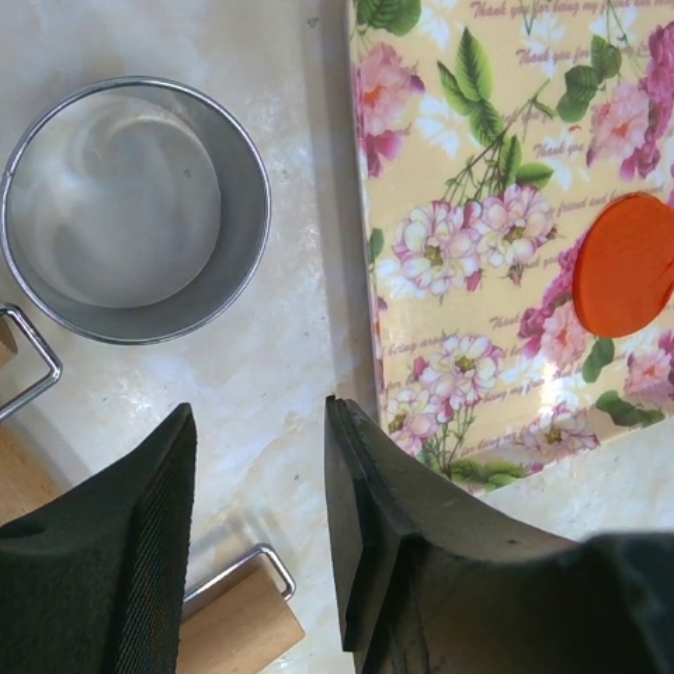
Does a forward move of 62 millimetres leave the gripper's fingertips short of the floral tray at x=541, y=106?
yes

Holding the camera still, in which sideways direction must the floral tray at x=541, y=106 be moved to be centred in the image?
left

